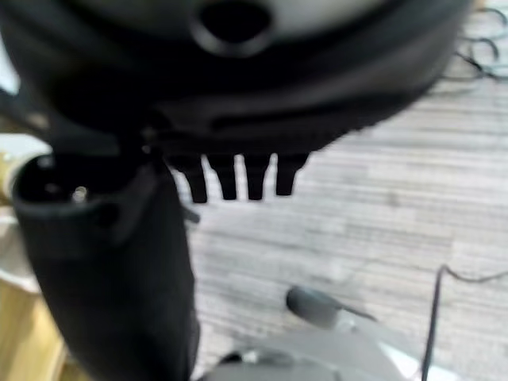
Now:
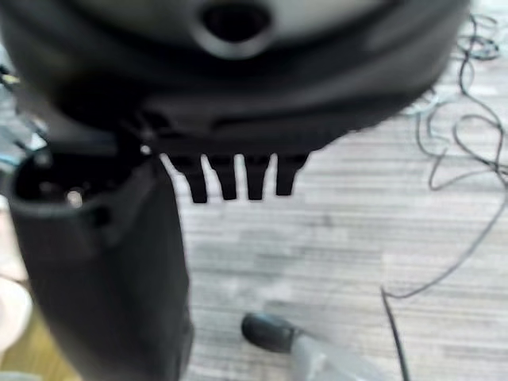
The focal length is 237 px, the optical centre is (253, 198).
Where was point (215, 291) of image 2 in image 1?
[262, 260]
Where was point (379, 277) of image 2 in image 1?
[445, 267]
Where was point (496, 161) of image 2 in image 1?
out of view
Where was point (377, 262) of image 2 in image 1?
[445, 249]
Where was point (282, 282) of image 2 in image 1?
[333, 259]
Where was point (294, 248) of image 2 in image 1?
[349, 225]
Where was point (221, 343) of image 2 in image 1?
[266, 309]
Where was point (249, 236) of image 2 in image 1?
[300, 209]
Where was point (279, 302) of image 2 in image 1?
[327, 278]
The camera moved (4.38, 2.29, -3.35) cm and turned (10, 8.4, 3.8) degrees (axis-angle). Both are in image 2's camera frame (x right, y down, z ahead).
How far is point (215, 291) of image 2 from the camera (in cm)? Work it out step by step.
In image 1: (262, 260)
Lens distortion: small
With the camera's turn undone = (262, 260) rotated by (-10, -8.4, -3.8) degrees = (232, 308)
Parallax in x = 232 - 215 = 17 px
Pixels from centre = 232 - 253 = -21 px
Depth = (focal length * move right - pixels from centre * move ahead) / parallax = (237 * 4.38 - (-21) * (-3.35)) / 17 = (1038.06 - 70.35) / 17 = 967.71 / 17 = 56.9 cm
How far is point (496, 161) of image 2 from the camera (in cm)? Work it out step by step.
In image 1: out of view, so can't triangulate
Depth: about 59.3 cm
